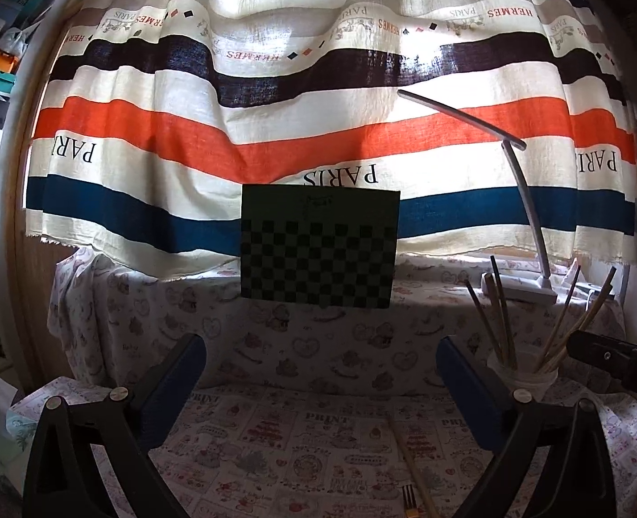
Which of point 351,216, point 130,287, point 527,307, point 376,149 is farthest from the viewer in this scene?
point 376,149

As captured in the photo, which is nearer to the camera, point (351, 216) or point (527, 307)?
point (351, 216)

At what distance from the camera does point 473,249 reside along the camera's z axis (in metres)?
0.415

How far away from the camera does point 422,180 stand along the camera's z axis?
1.362ft

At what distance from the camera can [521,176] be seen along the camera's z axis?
31.5 centimetres

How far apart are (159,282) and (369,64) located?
1.456 feet

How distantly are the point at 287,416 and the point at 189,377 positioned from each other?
0.853 feet

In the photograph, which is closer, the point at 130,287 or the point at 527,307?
the point at 527,307

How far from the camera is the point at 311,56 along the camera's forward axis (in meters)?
0.338

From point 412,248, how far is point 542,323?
253 mm

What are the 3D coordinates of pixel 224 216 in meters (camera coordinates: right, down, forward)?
(-0.134, -0.060, 0.370)

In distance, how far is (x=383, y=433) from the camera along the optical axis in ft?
0.887

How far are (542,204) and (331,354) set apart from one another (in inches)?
15.26

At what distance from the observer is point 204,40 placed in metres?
0.289

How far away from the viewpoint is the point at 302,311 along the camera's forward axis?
33.2 cm

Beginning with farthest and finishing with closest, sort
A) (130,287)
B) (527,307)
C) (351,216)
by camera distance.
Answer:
(130,287)
(527,307)
(351,216)

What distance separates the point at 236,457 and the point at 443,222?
44.0 cm

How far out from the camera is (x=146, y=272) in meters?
0.340

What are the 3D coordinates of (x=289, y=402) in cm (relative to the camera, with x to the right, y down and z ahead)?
(-3.8, 19.1, 32.8)

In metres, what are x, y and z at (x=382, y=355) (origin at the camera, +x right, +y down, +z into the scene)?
(0.084, 0.126, 0.337)

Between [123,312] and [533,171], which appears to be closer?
[533,171]

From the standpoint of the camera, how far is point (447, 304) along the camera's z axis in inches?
12.68

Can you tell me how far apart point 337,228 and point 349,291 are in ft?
0.232
